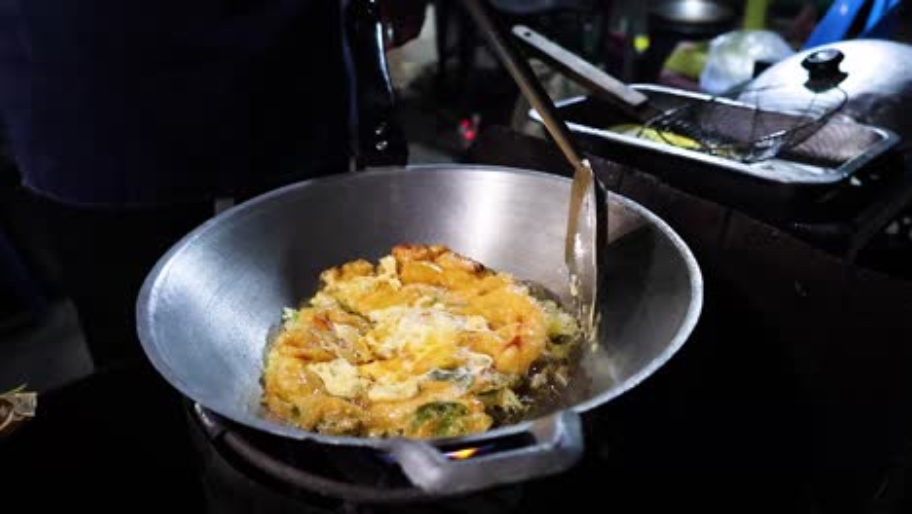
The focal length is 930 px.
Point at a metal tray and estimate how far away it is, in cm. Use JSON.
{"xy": [723, 174], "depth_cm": 81.5}
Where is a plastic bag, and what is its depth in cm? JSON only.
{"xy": [739, 57], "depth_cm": 120.1}
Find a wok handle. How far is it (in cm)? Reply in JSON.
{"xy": [494, 462], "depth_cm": 48.2}
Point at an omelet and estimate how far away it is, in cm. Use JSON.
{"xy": [414, 347], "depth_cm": 66.6}
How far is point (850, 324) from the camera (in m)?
0.700
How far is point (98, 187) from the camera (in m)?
0.835
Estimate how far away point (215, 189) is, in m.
0.853
